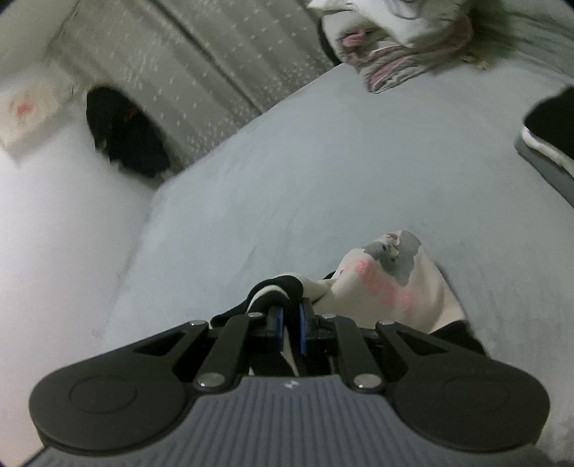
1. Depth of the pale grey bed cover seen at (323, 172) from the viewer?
65.2 centimetres
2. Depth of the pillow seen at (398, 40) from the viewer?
55.1 centimetres
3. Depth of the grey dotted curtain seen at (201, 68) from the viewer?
188.5 centimetres
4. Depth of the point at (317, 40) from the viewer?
177.8 centimetres
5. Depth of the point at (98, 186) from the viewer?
185.9 centimetres
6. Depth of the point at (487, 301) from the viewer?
25.9 centimetres
